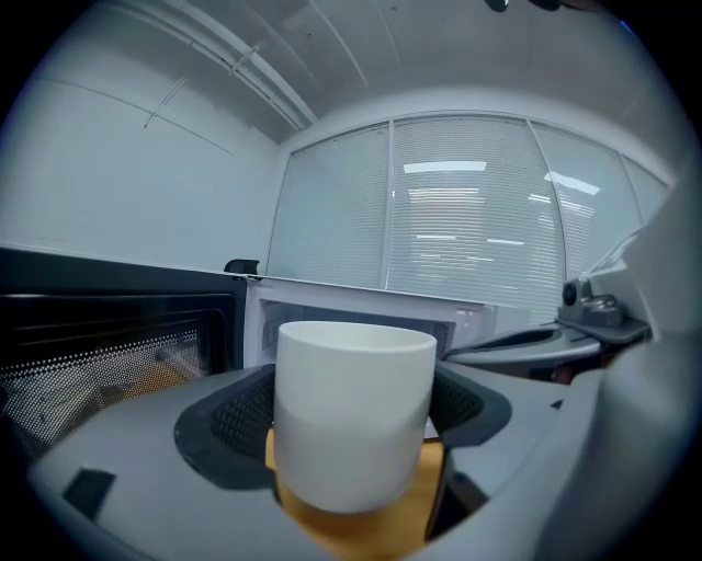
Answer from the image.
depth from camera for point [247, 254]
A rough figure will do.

1577 mm

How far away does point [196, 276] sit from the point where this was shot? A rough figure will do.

122 mm

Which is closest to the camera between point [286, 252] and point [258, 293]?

point [258, 293]

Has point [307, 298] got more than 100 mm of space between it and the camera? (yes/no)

yes

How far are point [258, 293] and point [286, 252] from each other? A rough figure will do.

1346 mm

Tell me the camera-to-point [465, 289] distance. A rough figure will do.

822 mm

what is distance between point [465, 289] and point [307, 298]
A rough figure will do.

927 mm

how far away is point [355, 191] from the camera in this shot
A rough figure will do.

1172 mm

